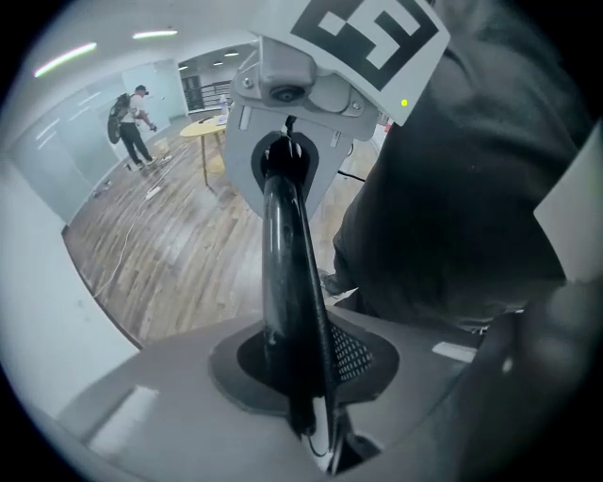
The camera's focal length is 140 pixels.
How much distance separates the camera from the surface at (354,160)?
197.9 cm.

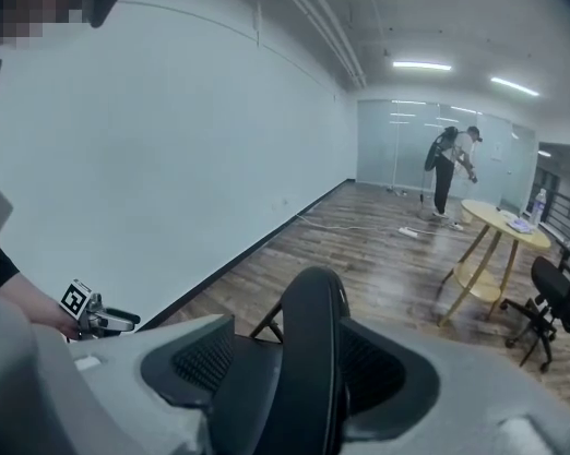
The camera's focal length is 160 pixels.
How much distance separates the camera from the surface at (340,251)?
151.9 cm.

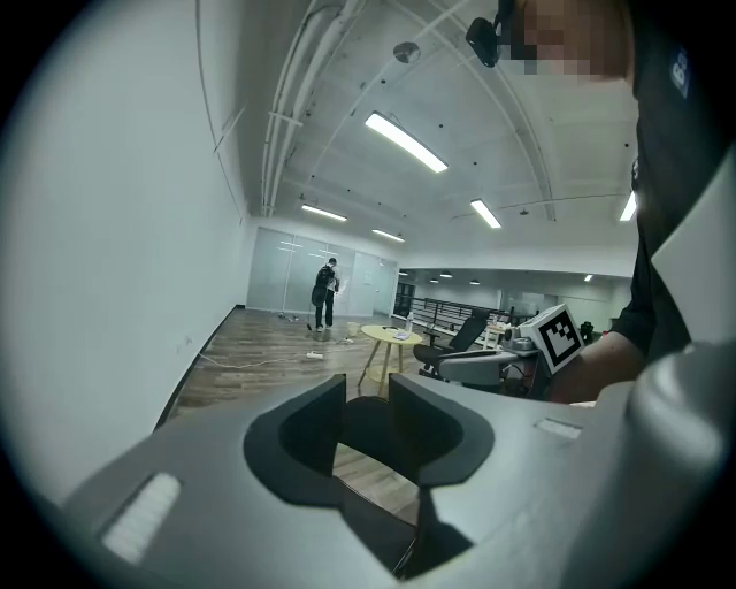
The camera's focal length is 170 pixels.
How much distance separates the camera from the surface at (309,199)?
420.8 cm.

